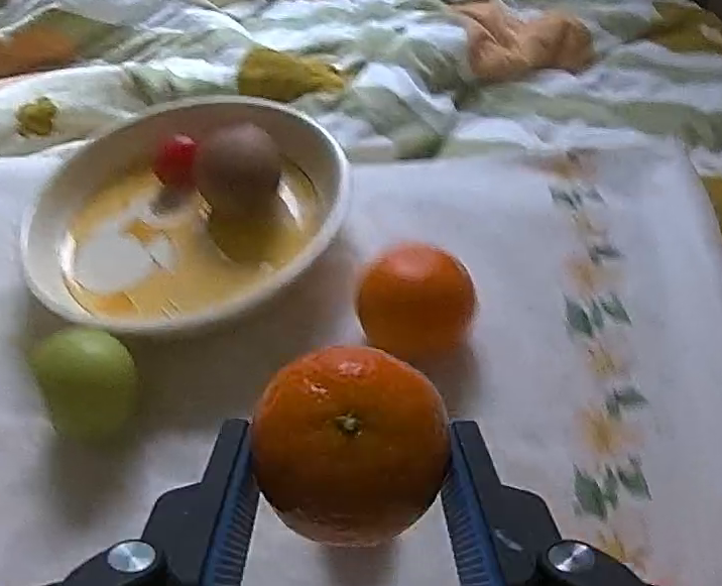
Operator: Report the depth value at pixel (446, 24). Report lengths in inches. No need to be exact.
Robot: 32
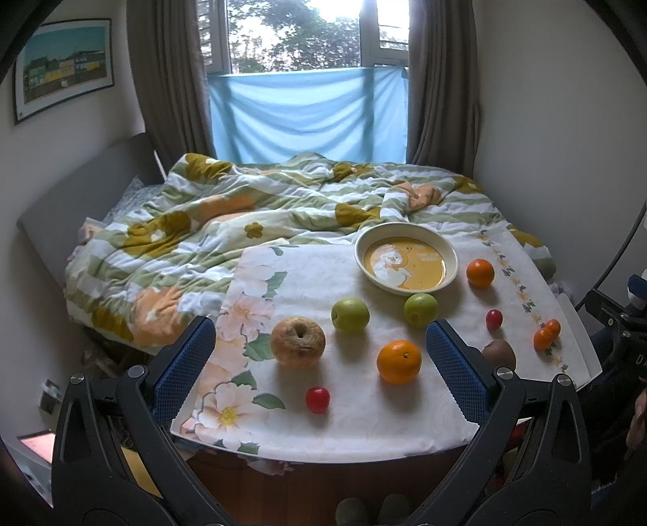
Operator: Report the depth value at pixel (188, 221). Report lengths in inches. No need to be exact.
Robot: 36
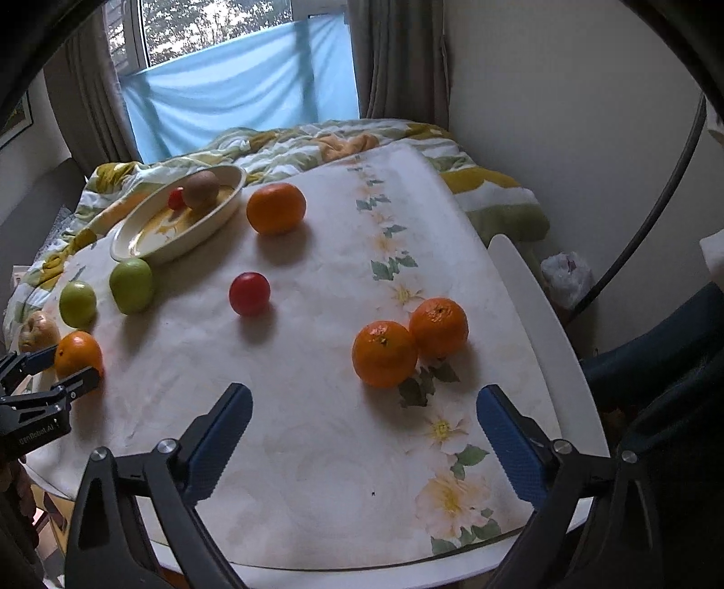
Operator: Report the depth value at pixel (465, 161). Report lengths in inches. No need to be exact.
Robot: 28
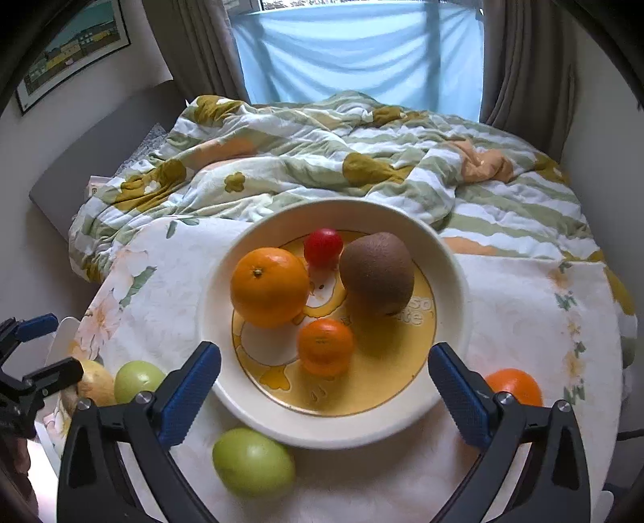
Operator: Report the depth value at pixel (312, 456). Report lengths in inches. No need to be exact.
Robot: 5
